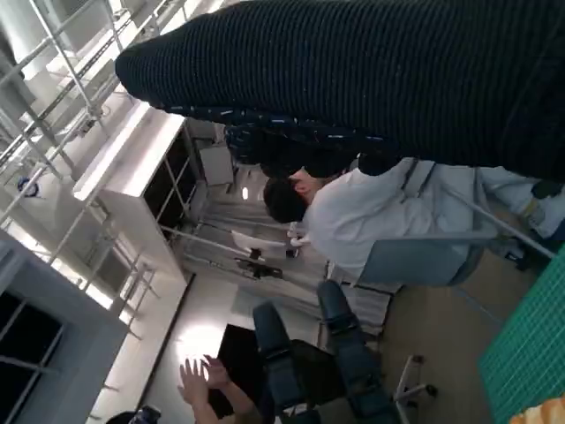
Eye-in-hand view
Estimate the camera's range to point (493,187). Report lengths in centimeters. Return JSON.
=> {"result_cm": 116.2}
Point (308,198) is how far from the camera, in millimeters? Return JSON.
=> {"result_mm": 1290}
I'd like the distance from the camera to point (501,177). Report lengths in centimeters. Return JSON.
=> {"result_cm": 113.0}
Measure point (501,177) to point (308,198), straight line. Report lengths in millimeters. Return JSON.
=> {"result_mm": 630}
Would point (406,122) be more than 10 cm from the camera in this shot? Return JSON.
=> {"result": false}
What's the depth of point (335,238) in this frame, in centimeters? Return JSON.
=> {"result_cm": 120.9}
